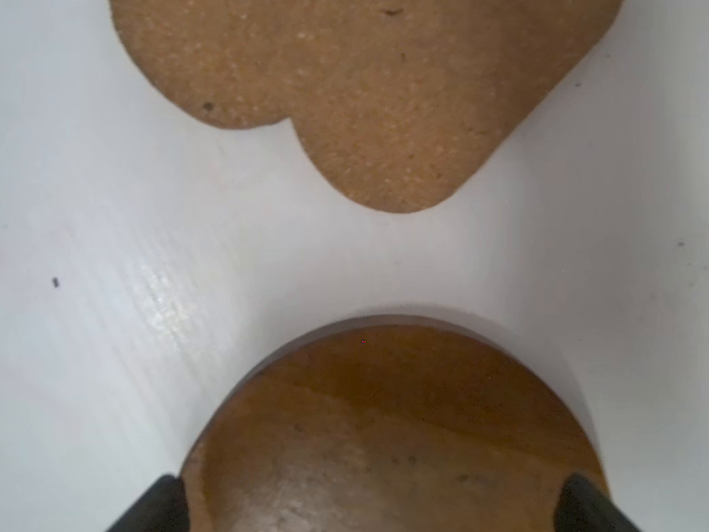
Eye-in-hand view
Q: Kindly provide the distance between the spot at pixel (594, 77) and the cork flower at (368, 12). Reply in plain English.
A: Estimated: 5.9 cm.
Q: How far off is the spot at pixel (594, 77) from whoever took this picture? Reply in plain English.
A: It's about 11.2 cm away.
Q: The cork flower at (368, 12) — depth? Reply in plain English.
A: Maybe 10.3 cm.
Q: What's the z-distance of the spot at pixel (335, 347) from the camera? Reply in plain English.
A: 10.8 cm, roughly.
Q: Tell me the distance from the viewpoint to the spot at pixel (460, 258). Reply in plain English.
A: About 11.7 cm.
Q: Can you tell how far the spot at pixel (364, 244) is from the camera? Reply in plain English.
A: It's 11.6 cm away.
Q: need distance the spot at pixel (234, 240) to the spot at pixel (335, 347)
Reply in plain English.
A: Around 3.5 cm.
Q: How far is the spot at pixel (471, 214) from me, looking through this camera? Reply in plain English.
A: Roughly 11.5 cm.
